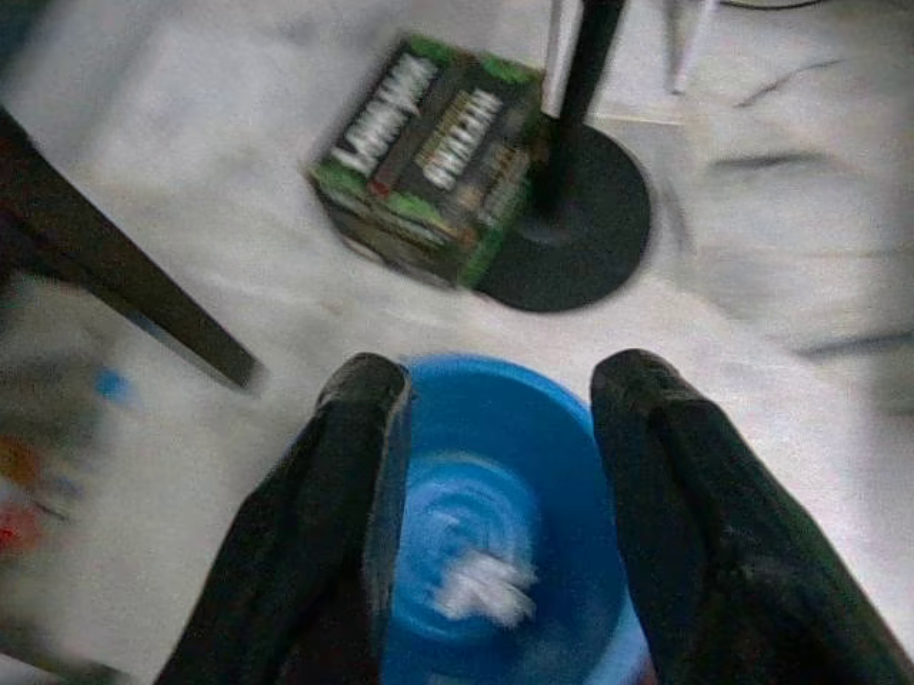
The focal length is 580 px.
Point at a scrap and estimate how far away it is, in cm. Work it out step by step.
Location: (480, 582)
Opposite edges: (442, 582), (527, 595)
Span in pixels = √((527 - 442)² + (595 - 582)²) = 86 px
True span ≈ 9.0 cm
Depth = focal length · true span / span in pixels = 580 · 9.0 / 86 = 60.7 cm
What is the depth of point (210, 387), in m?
0.677
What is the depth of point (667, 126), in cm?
81.3
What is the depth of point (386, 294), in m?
0.723
